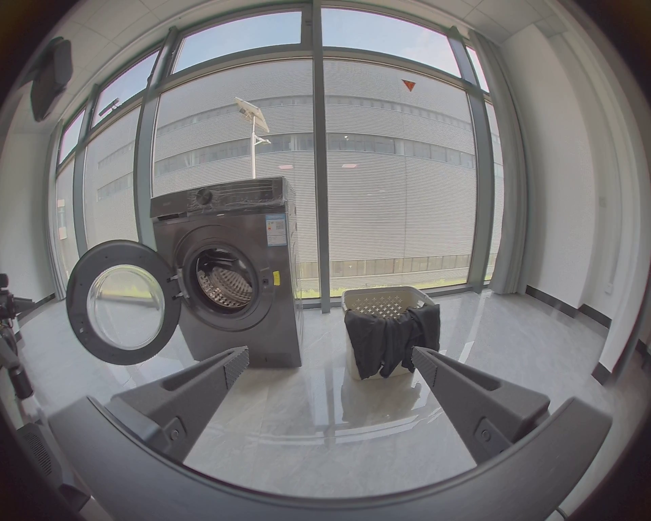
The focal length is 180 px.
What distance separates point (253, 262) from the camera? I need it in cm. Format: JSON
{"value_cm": 61.3}
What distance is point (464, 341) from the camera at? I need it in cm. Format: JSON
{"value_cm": 82.7}
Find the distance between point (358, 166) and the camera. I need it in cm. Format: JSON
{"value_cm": 114.5}
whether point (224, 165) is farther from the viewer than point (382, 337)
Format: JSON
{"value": true}
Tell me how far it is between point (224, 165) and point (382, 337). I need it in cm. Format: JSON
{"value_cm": 143.7}
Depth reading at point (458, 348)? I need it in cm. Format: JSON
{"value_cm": 77.9}
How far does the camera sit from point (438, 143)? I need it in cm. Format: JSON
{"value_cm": 112.4}
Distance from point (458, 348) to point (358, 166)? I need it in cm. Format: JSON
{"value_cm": 132.3}
